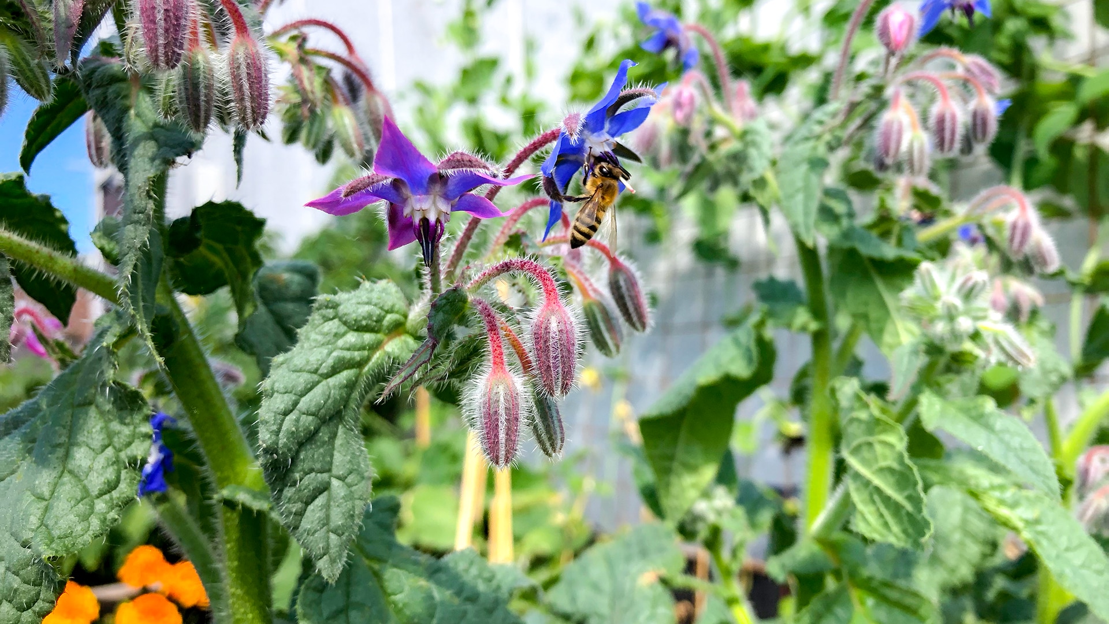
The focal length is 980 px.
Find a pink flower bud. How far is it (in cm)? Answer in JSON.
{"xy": [196, 85], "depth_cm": 11.8}
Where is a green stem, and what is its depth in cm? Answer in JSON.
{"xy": [818, 387], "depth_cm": 20.2}
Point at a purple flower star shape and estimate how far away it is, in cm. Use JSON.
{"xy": [417, 190], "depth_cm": 11.3}
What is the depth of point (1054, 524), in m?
0.16
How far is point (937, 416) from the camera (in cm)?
16.3
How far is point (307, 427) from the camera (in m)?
0.11
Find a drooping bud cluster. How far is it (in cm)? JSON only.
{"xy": [964, 314], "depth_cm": 16.9}
